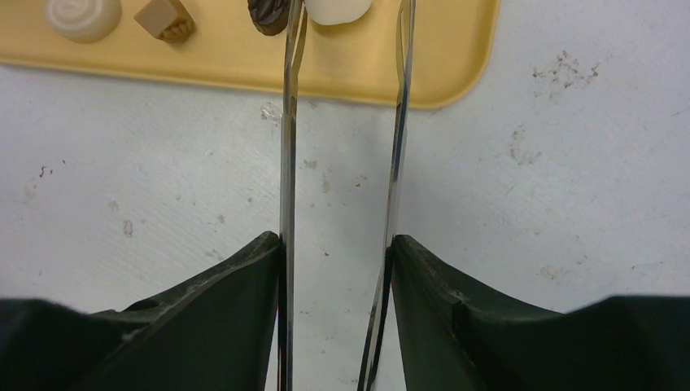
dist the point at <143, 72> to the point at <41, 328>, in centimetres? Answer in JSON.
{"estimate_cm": 20.7}
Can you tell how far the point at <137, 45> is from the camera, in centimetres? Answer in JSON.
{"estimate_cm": 20.1}
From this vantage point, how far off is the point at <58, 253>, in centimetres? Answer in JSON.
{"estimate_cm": 23.5}
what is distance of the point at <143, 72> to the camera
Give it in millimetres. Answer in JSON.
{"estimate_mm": 203}
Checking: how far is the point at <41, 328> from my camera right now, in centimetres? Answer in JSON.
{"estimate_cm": 3.4}
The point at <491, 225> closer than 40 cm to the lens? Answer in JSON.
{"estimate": true}
